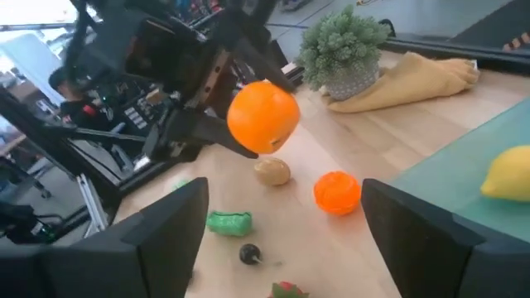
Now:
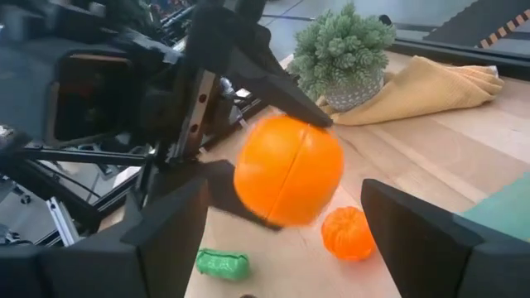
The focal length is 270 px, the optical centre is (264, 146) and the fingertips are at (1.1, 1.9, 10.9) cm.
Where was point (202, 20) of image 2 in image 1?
[226, 17]
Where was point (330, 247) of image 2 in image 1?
[320, 201]
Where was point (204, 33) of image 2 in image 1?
[225, 25]
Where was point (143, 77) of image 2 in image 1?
[183, 45]
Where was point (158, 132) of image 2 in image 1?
[184, 83]
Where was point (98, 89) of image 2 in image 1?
[153, 46]
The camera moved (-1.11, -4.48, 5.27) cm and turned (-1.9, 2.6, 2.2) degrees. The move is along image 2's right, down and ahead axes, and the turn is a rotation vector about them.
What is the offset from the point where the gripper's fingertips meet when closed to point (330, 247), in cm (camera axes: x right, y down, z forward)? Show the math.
Same point in image 1: (320, 201)
Lens distortion: small
With the camera's turn undone = (320, 201) rotated by (1.9, -2.6, -2.2) degrees = (309, 189)
Shift in y = 189 − 247 = -58 px
Pixels from centre = 189 − 146 = 43 px
Depth = (focal length × move down − pixels from centre × move ahead) / shift = (270 × (-4.48) − 43 × 5.27) / (-58) = (-1209.6 − 226.61) / (-58) = -1436.21 / (-58) = 24.8 cm
Right of the camera = (x − centre x) × depth / focal length = (330 − 264) × 24.8 / 270 = 6.1 cm
Down from the camera = (y − centre y) × depth / focal length = (247 − 146) × 24.8 / 270 = 9.3 cm
Offset = (right, down, depth) − fingertips = (6.1, 9.3, 24.8) − (1.1, 1.9, 10.9) = (5.0, 7.4, 13.9) cm
Between the fingers? no
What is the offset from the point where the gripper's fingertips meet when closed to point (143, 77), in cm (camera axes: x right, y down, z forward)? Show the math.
Same point in image 1: (183, 45)
Lens distortion: small
With the camera's turn undone = (183, 45) rotated by (1.9, -2.6, -2.2) degrees = (164, 37)
Shift in y = 37 − 77 = -40 px
Pixels from centre = 37 − 146 = -109 px
Depth = (focal length × move down − pixels from centre × move ahead) / shift = (270 × (-4.48) − (-109) × 5.27) / (-40) = (-1209.6 − (-574.43)) / (-40) = -635.17 / (-40) = 15.9 cm
Right of the camera = (x − centre x) × depth / focal length = (143 − 264) × 15.9 / 270 = -7.1 cm
Down from the camera = (y − centre y) × depth / focal length = (77 − 146) × 15.9 / 270 = -4.1 cm
Offset = (right, down, depth) − fingertips = (-7.1, -4.1, 15.9) − (1.1, 1.9, 10.9) = (-8.2, -6.0, 5.0) cm
Between the fingers? no
